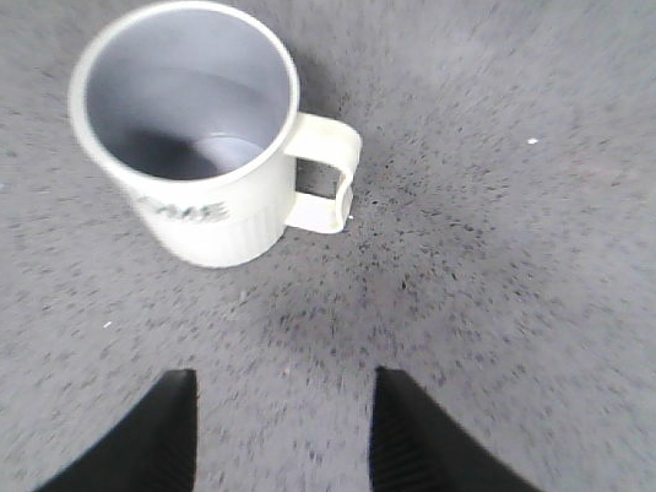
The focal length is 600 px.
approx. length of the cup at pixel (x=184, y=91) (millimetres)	120
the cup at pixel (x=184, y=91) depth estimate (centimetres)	29.0
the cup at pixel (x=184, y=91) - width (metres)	0.084
